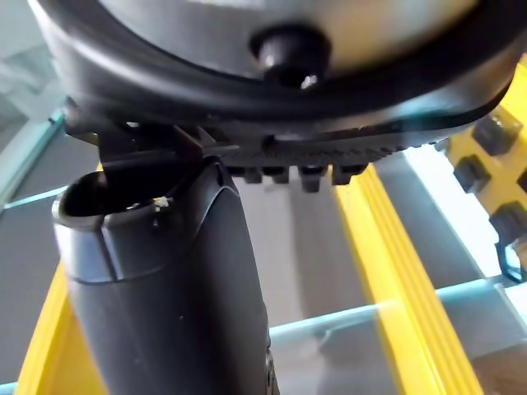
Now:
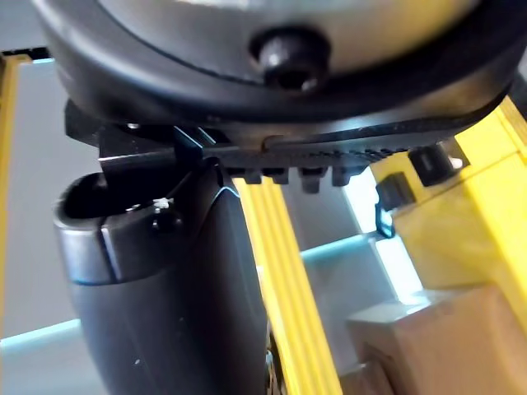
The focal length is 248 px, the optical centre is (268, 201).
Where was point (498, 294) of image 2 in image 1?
out of view
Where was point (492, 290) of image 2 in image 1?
out of view
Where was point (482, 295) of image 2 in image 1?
out of view
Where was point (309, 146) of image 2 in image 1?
on the gripper
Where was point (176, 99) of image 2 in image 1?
on the gripper
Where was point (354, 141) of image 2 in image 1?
on the gripper
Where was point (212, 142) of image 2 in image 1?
on the gripper
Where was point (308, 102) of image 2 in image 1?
on the gripper
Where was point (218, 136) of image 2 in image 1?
on the gripper
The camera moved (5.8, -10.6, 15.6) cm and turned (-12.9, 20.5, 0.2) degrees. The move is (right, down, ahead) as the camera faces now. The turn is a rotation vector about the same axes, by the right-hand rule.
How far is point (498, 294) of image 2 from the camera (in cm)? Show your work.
Match in image 1: out of view, so can't triangulate
Depth ≈ 56.9 cm
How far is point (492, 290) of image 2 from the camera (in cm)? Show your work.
Match in image 1: out of view, so can't triangulate
Depth ≈ 57.8 cm
